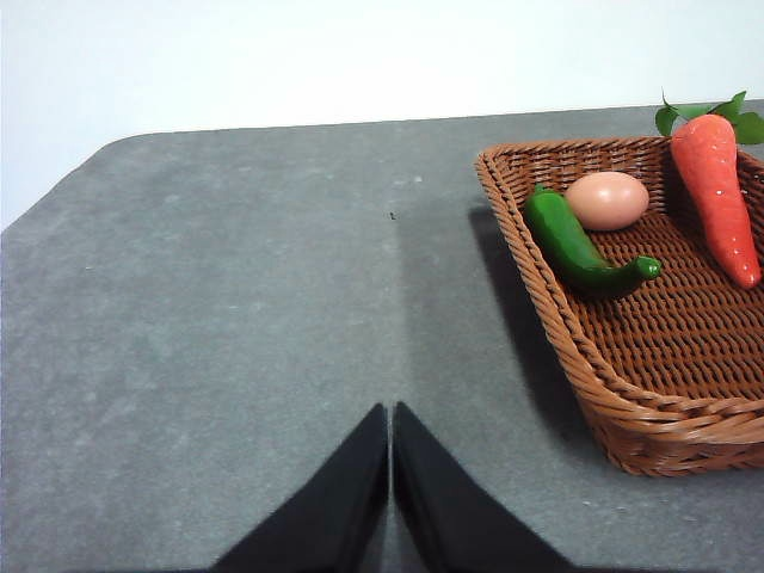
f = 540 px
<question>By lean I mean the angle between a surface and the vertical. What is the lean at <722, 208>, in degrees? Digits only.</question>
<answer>61</answer>
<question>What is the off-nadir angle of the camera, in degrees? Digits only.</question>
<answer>57</answer>
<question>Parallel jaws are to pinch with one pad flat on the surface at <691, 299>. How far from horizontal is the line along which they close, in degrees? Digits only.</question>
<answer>89</answer>
